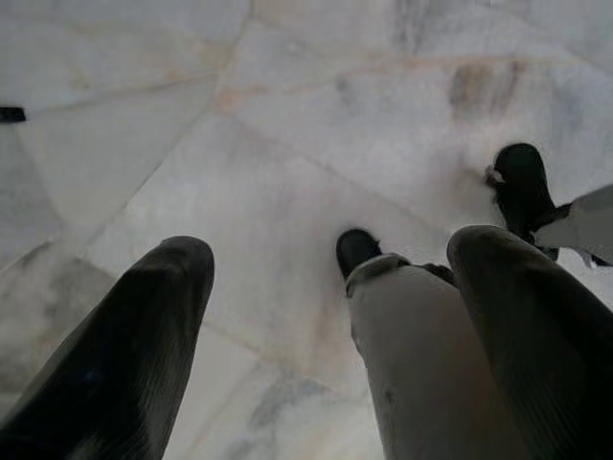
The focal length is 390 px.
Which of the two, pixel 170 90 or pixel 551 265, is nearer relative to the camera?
pixel 551 265

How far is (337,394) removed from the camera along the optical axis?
0.644 metres

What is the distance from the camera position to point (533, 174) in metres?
0.570

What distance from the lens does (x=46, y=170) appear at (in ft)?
2.008

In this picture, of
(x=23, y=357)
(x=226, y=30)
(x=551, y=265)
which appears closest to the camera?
(x=551, y=265)

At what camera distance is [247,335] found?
635mm

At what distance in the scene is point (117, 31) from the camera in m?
0.584

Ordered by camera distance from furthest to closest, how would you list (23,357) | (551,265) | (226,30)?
(23,357) > (226,30) > (551,265)

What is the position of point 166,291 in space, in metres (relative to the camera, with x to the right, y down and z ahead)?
(-0.026, 0.011, 0.071)

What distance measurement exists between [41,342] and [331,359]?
485mm

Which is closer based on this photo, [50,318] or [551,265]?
[551,265]

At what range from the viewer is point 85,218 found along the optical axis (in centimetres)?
62.1

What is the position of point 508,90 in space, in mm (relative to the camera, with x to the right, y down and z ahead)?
(300, -213, 589)

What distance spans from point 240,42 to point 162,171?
22.8cm

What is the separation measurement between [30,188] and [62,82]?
0.173 meters

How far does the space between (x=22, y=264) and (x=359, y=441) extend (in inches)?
24.68

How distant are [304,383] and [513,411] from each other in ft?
1.992

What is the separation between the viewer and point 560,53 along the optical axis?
0.581 metres

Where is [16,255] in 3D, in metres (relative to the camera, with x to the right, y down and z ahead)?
(-0.475, 0.039, 0.633)

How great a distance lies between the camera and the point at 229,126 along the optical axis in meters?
0.599

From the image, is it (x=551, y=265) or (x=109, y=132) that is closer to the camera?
(x=551, y=265)

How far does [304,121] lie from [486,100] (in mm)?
278

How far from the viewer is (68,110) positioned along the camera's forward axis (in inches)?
23.62
